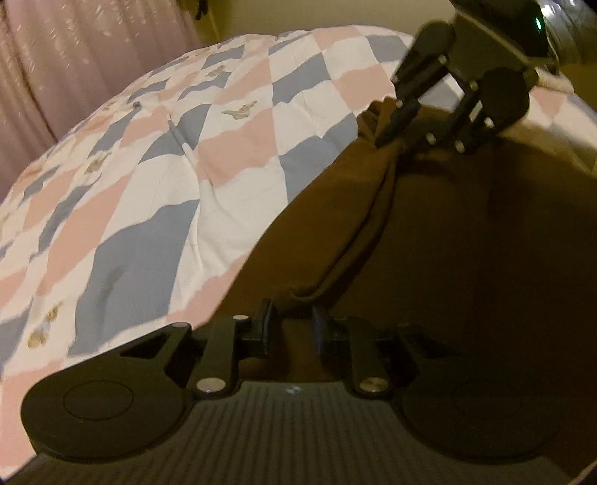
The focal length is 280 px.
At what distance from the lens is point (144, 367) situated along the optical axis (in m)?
0.061

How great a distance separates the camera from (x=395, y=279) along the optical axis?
174 millimetres

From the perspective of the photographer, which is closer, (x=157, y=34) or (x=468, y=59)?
(x=468, y=59)

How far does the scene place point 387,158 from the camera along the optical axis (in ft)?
0.728

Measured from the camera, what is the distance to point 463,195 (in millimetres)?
201

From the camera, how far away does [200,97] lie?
0.517 m

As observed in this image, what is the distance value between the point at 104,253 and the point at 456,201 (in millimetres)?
347

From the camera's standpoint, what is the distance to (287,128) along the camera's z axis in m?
0.362

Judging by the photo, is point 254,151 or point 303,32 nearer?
point 254,151

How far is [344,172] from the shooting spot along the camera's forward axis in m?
0.225

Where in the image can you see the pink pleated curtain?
(74, 56)

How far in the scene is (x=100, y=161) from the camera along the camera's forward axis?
43.2cm

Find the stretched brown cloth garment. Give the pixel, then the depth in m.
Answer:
(429, 231), 0.190 m

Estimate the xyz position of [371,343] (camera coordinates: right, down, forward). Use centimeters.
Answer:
(2.5, 3.4, 8.6)

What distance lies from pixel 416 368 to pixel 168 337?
0.261ft

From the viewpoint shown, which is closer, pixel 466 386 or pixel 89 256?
pixel 466 386

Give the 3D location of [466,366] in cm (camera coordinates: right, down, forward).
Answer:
(4.8, 3.6, 6.2)

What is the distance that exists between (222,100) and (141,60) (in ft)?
4.149

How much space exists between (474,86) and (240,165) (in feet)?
0.861
